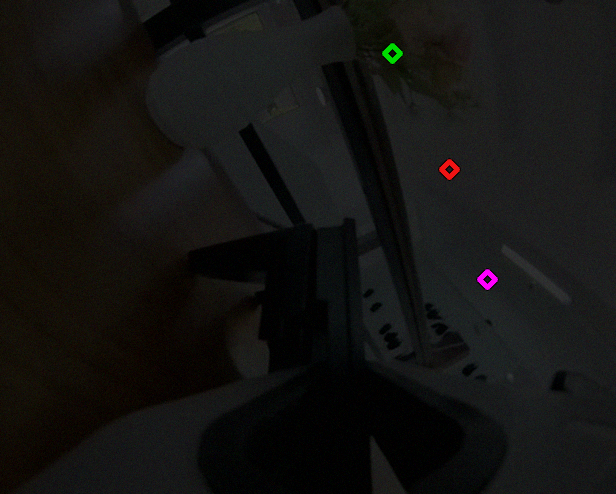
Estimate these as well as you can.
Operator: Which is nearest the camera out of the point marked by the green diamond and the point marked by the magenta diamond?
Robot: The point marked by the green diamond
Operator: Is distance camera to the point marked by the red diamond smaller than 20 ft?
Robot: Yep
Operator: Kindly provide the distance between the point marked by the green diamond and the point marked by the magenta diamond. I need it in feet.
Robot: Approximately 14.3 ft
